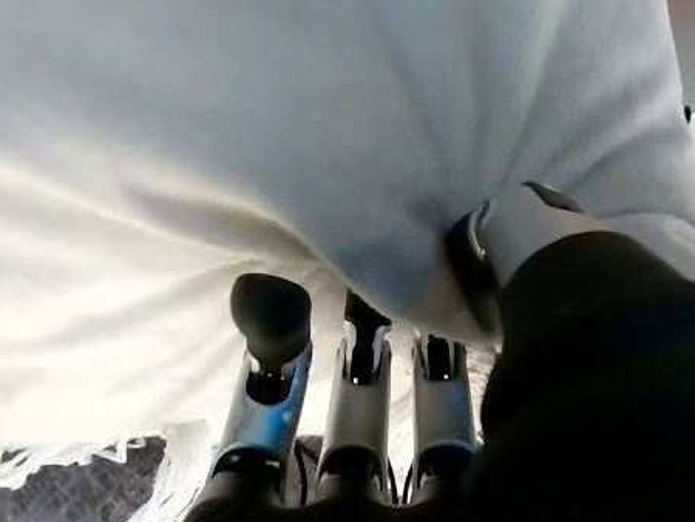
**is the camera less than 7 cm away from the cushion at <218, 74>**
No

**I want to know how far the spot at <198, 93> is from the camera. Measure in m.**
0.099 m

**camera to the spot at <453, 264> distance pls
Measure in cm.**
10.8 cm

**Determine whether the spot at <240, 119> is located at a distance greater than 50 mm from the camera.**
Yes

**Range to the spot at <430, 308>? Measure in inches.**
4.3 in

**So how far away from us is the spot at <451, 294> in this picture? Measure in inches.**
4.3 in

